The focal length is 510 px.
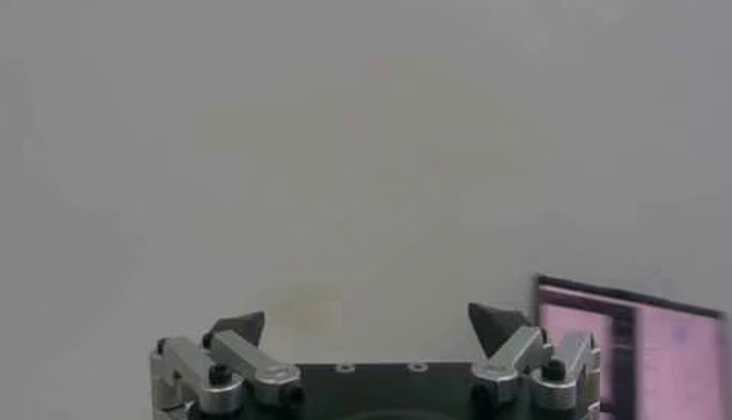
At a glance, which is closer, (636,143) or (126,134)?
(126,134)

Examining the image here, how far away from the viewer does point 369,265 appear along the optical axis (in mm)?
709

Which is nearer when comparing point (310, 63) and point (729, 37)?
point (310, 63)

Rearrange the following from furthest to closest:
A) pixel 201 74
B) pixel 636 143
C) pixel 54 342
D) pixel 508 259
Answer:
pixel 636 143
pixel 508 259
pixel 201 74
pixel 54 342

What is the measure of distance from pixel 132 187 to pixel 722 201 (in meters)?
0.966

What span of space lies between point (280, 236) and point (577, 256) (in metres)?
0.468

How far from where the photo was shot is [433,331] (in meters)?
0.724

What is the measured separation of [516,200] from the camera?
78.9cm

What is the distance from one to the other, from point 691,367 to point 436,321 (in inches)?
16.06

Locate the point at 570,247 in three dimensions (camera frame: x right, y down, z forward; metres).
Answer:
(0.320, 0.059, 0.807)

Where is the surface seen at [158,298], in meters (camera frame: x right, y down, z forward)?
(-0.262, 0.111, 0.630)

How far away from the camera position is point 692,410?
2.529ft

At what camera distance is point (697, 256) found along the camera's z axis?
34.53 inches

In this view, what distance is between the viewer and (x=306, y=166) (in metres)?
0.702

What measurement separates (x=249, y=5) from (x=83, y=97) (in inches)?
10.16

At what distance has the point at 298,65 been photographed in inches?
28.27

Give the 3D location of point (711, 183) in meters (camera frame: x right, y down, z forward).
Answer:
(0.608, -0.048, 0.907)

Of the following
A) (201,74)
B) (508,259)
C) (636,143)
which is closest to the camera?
(201,74)

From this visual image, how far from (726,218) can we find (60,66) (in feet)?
3.556

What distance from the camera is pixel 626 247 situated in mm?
838

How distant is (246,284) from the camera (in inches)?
25.96

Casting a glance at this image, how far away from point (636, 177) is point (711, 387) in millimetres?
342
